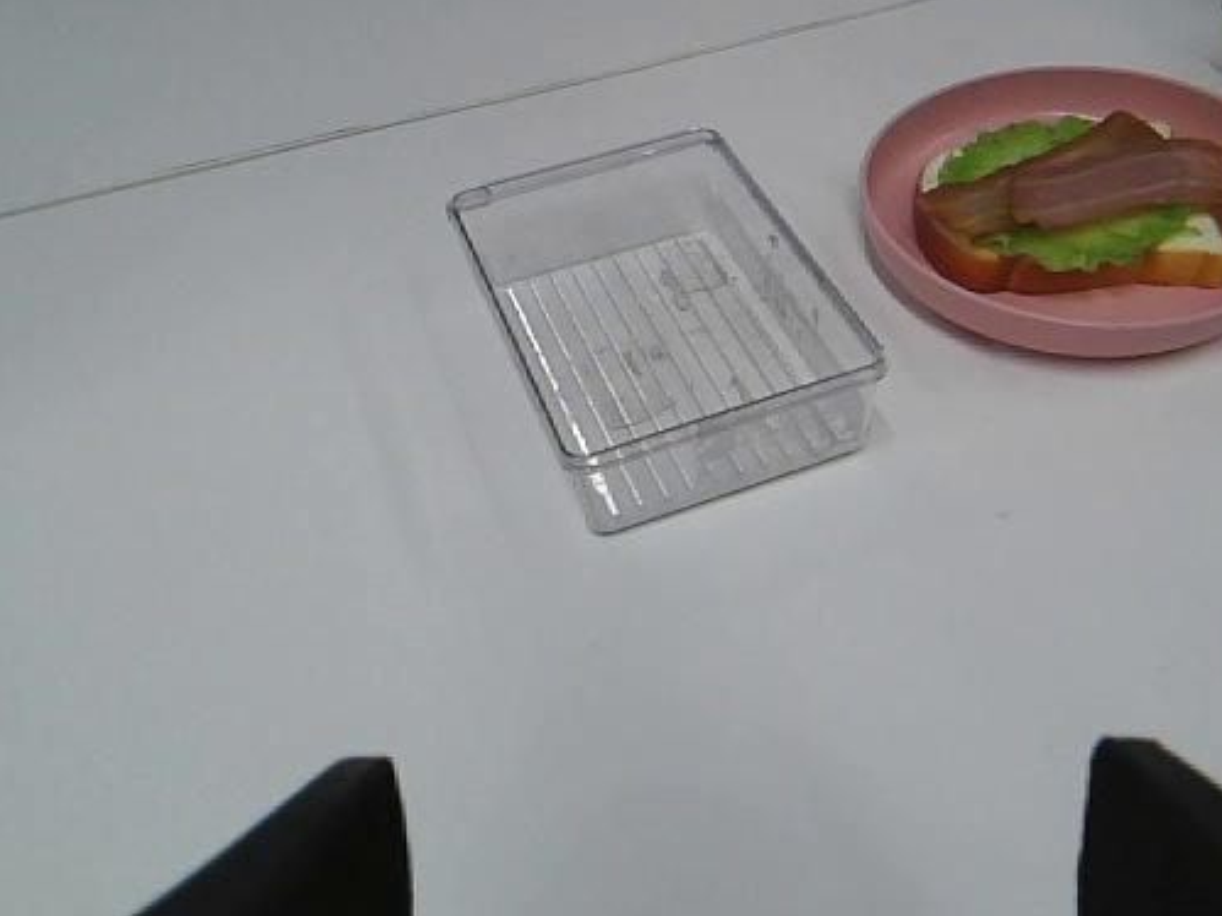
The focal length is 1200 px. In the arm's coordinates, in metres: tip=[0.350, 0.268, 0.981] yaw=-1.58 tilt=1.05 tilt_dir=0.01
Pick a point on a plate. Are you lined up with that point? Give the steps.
Plate: pixel (1113, 322)
Spot straight below the gripper: below the picture
Gap right in the picture: about 0.160 m
Gap up in the picture: about 0.337 m
Picture right, in the arm's axes = (cos(yaw), sin(yaw)) = (cos(-1.58), sin(-1.58)) = (-0.009, -1.000)
Picture up, in the arm's axes = (-sin(yaw), cos(yaw)) = (1.000, -0.009)
Move = gap right * picture right + gap up * picture up = 0.160 * (-0.009, -1.000) + 0.337 * (1.000, -0.009) = (0.336, -0.163) m
Target = tip + move = (0.350, 0.268) + (0.336, -0.163) = (0.686, 0.105) m
Length of the move = sqrt(0.336^2 + (-0.163)^2) = 0.373 m
Lined up (within 0.02 m)? 0.373 >= 0.02, so no
